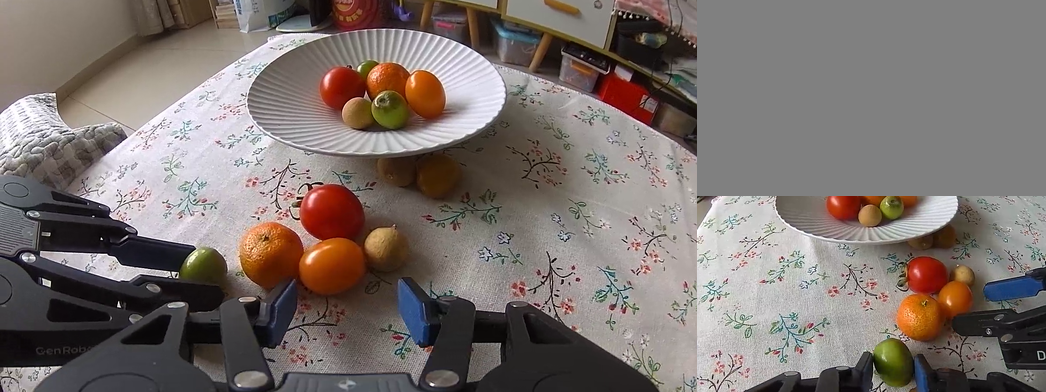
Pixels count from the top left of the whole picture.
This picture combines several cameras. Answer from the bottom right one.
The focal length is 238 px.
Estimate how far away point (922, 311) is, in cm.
16.9
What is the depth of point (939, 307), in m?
0.174
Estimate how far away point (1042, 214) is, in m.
0.369
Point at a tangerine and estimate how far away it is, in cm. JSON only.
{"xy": [920, 317], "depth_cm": 16.8}
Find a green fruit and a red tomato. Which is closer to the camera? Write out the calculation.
Green fruit: pixel (894, 362), depth ≈ 14.3 cm
Red tomato: pixel (927, 274), depth ≈ 19.2 cm
Comparison: 14.3 < 19.2
Answer: green fruit
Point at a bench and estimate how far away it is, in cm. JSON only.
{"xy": [741, 284], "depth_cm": 19.9}
